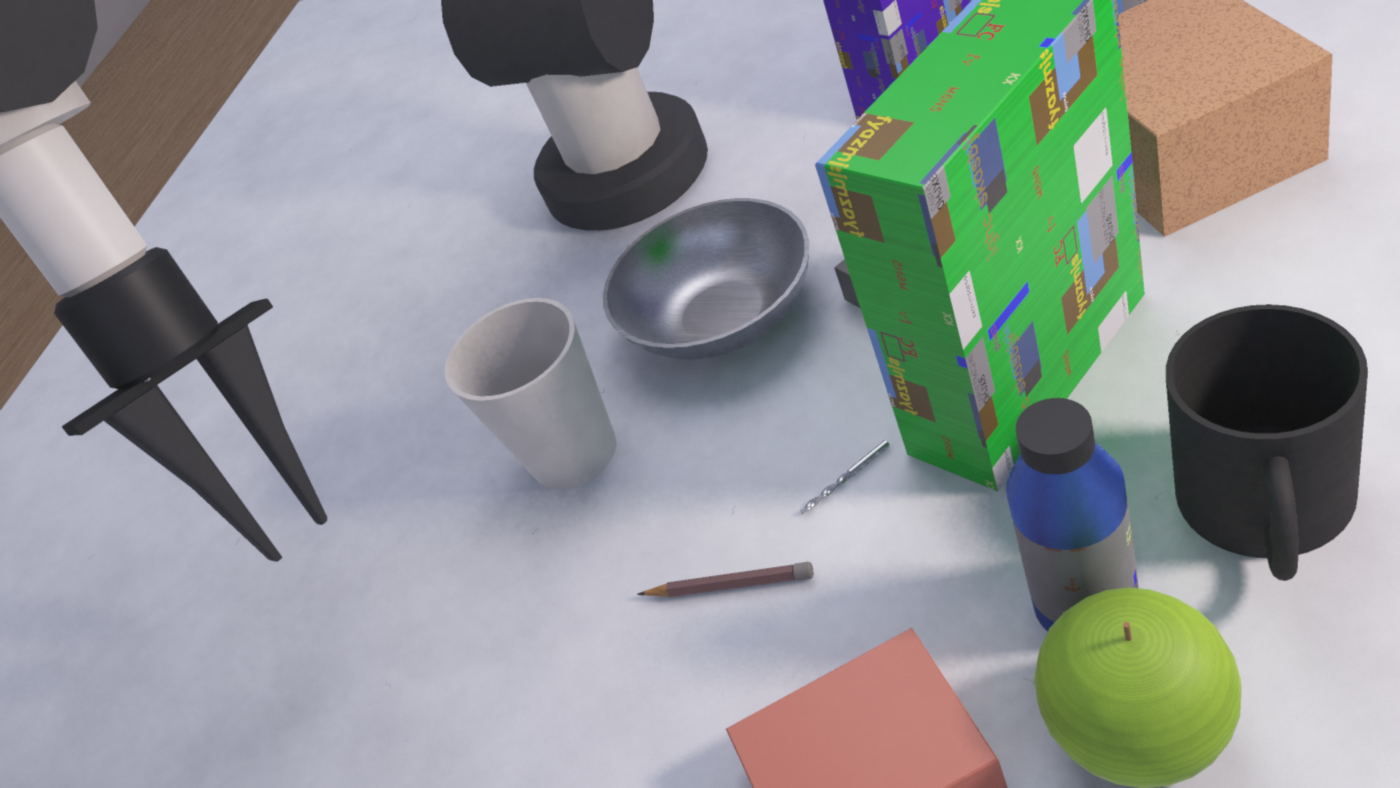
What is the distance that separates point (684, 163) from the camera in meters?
0.898

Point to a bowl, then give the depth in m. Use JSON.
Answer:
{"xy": [708, 278], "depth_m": 0.826}

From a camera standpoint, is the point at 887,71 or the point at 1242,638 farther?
the point at 887,71

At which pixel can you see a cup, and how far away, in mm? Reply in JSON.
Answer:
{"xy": [545, 409], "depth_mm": 680}

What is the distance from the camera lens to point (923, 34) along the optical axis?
0.838m

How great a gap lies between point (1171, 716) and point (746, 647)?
222 millimetres

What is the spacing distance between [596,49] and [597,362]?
20.8 centimetres

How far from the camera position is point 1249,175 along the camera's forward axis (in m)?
0.708

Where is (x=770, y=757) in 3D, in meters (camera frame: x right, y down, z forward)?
(0.031, 0.161, 0.536)

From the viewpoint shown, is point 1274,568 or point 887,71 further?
point 887,71

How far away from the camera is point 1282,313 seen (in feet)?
1.792

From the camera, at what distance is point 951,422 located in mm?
614

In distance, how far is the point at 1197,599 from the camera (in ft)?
1.828

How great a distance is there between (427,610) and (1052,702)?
37.3 centimetres

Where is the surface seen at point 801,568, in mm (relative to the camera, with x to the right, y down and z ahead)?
(53, 91, 630)

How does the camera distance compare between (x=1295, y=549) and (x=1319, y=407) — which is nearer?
(x=1295, y=549)

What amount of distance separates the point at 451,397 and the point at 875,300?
1.200 feet

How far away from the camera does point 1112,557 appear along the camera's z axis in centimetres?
51.6

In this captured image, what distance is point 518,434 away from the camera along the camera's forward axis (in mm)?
693
